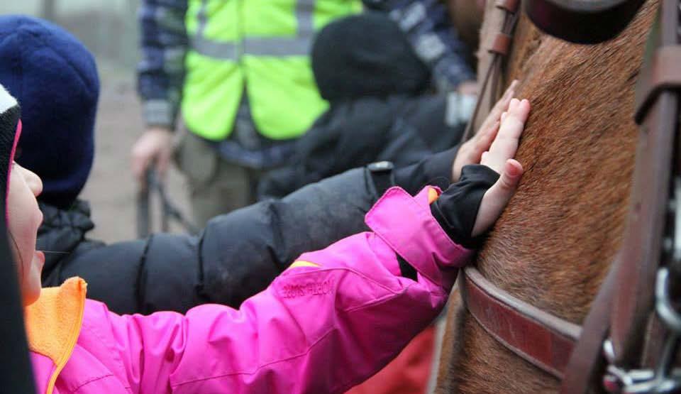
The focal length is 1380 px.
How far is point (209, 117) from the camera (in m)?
2.632
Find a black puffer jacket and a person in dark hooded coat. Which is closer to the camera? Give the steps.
Black puffer jacket: pixel (222, 243), depth ≈ 152.7 cm
Person in dark hooded coat: pixel (369, 105), depth ≈ 234.8 cm
Comparison: 152.7 < 234.8
Closer: black puffer jacket
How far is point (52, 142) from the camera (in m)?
1.570
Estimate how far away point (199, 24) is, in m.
2.634
